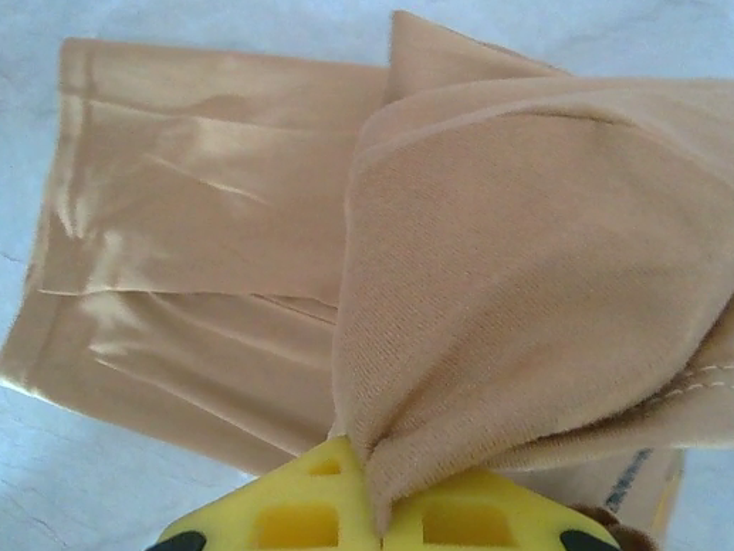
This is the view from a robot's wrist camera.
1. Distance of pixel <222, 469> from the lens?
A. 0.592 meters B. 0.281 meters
B.
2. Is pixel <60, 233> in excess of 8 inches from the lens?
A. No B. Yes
B.
